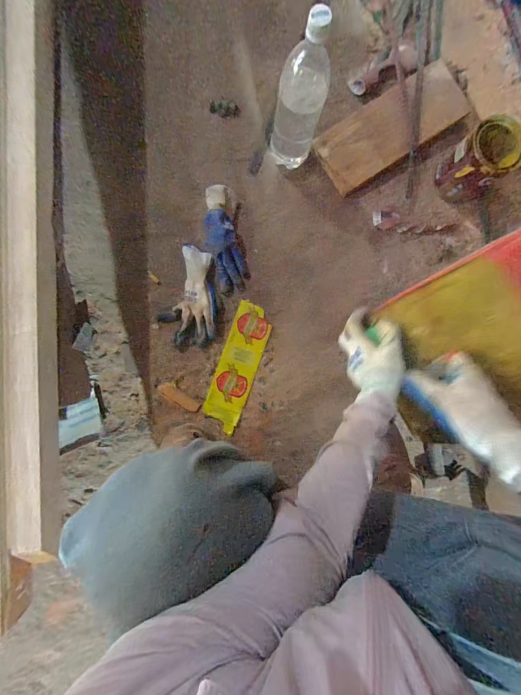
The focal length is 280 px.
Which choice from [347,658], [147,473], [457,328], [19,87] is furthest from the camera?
[19,87]

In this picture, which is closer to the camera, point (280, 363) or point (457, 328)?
point (457, 328)

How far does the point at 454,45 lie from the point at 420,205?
40.1cm

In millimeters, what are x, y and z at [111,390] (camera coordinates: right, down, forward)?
(-304, 88, 580)

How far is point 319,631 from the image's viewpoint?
0.613 feet

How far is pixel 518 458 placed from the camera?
252mm

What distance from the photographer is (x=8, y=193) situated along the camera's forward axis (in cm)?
40.0

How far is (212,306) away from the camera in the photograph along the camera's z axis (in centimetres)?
57.9

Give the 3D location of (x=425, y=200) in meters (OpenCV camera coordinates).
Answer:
(0.367, -0.328, 0.635)

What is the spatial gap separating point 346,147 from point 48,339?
2.228ft

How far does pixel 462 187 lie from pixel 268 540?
75.9cm

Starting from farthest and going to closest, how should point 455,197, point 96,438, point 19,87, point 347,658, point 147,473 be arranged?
1. point 455,197
2. point 96,438
3. point 19,87
4. point 147,473
5. point 347,658

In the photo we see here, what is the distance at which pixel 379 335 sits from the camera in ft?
1.408

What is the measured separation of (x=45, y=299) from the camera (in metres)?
0.428

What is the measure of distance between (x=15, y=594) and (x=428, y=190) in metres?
1.028

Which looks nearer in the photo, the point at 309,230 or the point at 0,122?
the point at 0,122

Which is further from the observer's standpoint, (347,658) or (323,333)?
(323,333)

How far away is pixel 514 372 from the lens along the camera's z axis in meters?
0.335

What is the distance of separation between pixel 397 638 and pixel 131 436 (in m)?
0.529

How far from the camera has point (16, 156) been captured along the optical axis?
1.322 ft

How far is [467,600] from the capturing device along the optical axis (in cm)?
28.1

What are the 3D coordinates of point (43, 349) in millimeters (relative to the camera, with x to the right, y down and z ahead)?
(-323, 2, 424)

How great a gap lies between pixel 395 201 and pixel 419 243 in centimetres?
10.7
